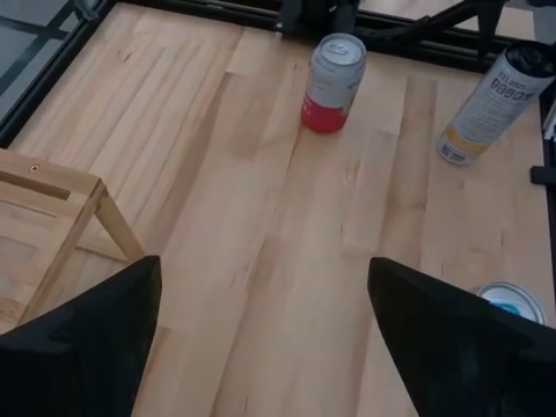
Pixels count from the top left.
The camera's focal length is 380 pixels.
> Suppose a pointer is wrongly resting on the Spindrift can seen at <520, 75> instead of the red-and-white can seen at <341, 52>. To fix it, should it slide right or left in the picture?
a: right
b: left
b
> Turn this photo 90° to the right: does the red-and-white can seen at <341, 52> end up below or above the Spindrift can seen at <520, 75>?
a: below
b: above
b
